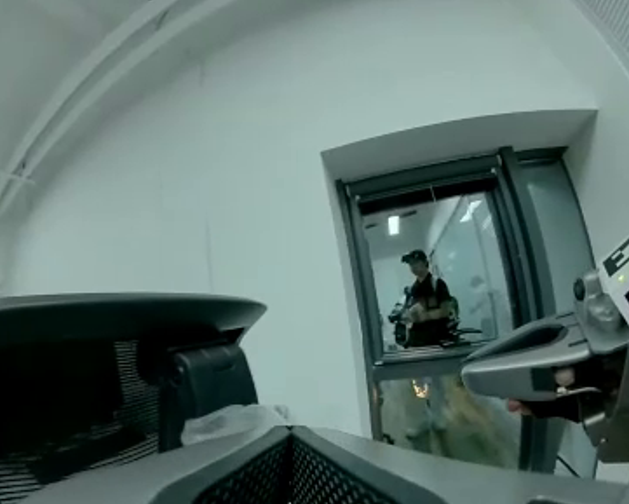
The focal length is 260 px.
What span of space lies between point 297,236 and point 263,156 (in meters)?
0.400

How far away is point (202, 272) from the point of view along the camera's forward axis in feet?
3.551

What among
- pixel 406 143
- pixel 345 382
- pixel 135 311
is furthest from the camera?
pixel 406 143

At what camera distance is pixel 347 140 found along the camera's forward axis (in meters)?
0.987

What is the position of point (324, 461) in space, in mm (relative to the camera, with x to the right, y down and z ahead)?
(5, 73, 75)

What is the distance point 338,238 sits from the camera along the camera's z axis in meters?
0.984

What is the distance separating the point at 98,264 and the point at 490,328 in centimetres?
222.4

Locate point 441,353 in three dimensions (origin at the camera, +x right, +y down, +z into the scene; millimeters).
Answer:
(554, 415, 1024)

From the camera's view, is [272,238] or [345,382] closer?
[345,382]

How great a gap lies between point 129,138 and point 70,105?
1.886ft

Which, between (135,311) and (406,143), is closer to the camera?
(135,311)

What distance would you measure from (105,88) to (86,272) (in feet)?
4.122

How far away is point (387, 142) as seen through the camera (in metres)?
0.982

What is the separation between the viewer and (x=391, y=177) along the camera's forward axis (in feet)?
3.846

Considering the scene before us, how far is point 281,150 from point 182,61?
47.92 inches

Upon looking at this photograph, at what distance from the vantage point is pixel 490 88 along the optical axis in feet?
2.851

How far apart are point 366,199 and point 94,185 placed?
1.882 meters

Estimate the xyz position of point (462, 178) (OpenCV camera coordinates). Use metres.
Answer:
(0.647, -0.333, 1.095)

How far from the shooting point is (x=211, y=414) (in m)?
0.132

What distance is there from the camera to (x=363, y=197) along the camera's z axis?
1.211 metres

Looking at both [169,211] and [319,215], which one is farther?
[169,211]

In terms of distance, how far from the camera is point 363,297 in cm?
111.1

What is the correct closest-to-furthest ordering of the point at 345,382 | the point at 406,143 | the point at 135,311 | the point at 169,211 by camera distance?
the point at 135,311 < the point at 345,382 < the point at 406,143 < the point at 169,211
